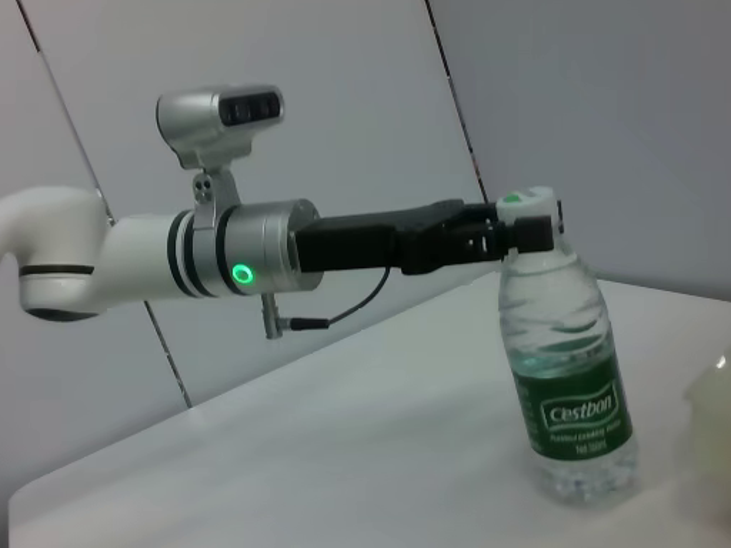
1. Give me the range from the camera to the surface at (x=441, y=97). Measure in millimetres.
984 millimetres
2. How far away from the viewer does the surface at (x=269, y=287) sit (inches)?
21.3 inches
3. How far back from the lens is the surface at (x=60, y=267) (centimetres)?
56.9 centimetres
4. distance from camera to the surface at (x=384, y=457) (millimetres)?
650 millimetres
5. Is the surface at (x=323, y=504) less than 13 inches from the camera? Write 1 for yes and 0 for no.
0
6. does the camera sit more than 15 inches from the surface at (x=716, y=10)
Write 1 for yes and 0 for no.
1
